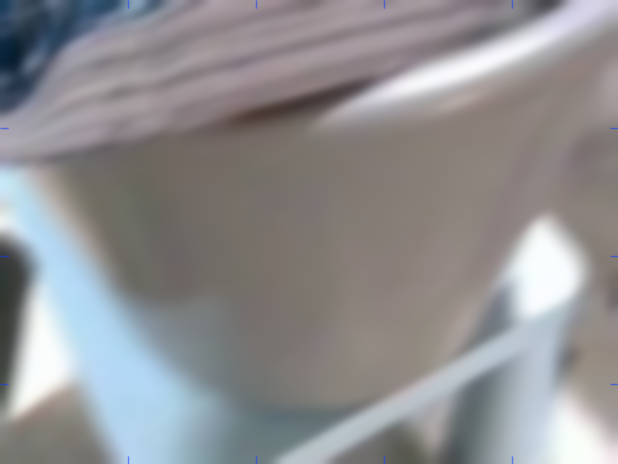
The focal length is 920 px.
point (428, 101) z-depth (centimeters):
20.7
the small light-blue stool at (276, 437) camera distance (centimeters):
48.6
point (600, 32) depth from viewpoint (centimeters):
21.7
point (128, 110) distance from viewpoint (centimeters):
19.5
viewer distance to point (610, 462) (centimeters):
76.9
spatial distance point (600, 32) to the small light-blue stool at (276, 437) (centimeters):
32.2
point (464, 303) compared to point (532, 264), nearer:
point (464, 303)
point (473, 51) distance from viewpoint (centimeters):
21.3
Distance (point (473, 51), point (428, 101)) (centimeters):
1.8
